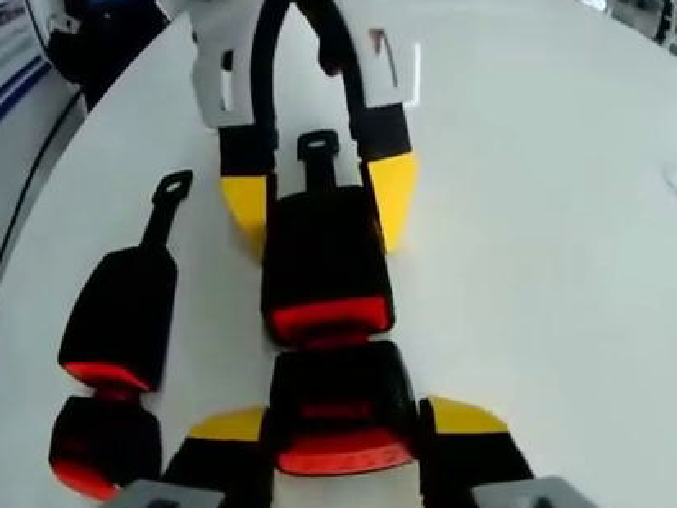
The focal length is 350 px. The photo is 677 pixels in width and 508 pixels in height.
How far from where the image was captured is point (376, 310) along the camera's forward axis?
0.417 ft

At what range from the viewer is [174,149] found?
25.9 centimetres

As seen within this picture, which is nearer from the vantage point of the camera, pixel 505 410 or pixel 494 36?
pixel 505 410

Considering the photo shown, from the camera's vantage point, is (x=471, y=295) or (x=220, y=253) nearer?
(x=471, y=295)

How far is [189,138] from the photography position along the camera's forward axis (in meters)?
0.266

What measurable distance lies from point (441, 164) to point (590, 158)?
0.419 feet

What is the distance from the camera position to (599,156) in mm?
207

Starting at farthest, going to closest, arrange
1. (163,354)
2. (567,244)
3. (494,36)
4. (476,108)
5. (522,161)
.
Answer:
(494,36), (476,108), (522,161), (567,244), (163,354)

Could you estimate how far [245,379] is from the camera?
14.1 centimetres

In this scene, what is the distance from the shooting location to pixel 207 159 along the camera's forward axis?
0.241m

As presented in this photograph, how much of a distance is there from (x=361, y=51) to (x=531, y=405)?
0.530ft

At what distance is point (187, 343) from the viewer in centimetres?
15.3

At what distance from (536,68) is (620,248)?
260mm

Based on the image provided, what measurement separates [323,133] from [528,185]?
0.141m

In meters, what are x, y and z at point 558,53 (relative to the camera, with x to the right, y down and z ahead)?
(0.297, -0.270, 0.339)

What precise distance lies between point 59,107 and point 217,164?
6.372ft

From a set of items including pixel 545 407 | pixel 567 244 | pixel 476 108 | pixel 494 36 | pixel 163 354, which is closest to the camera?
pixel 545 407

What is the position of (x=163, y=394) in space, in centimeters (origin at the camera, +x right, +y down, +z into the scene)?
(-8.2, 6.6, 13.8)

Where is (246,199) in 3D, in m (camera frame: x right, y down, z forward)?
(-0.041, -0.025, 0.150)

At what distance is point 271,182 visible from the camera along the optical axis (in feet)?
0.506

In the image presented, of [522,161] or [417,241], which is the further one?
[522,161]

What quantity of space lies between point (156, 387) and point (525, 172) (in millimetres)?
244

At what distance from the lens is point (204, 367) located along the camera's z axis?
14.5 cm
